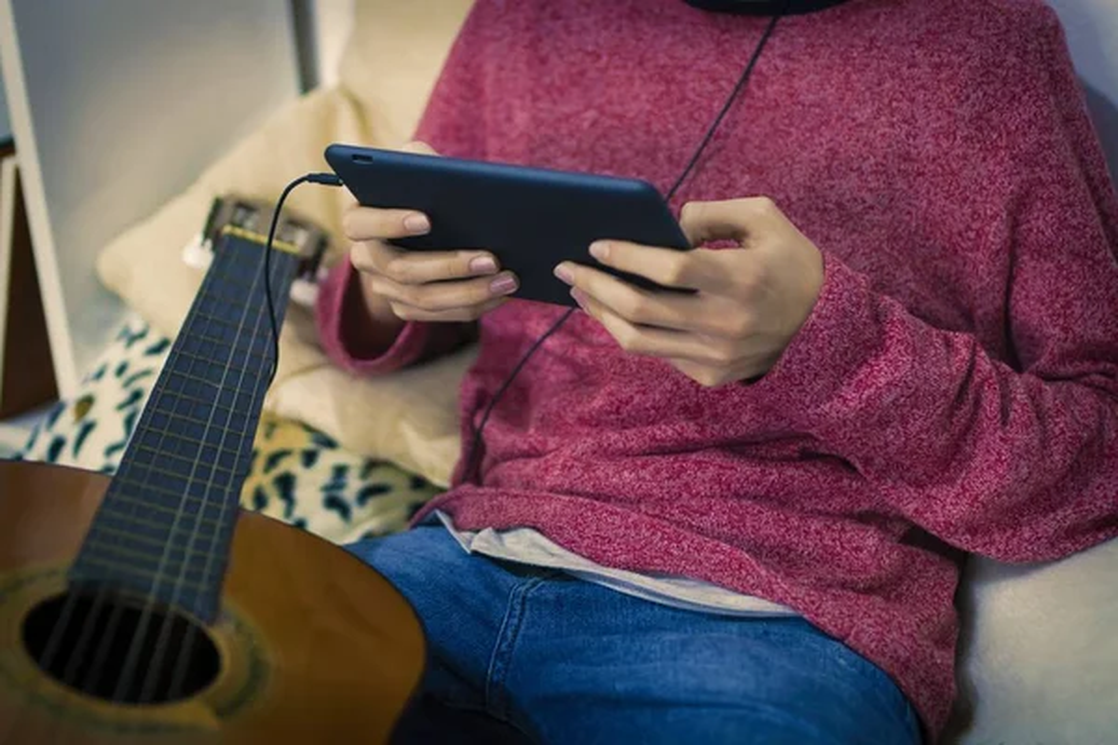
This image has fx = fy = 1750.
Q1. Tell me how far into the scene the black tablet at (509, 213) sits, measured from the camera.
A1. 1.006 metres.

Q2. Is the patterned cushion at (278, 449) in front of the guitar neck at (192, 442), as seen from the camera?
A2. No.

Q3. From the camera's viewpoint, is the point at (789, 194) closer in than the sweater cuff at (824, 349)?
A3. No.

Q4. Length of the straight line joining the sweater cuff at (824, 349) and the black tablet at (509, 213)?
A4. 0.205 metres.

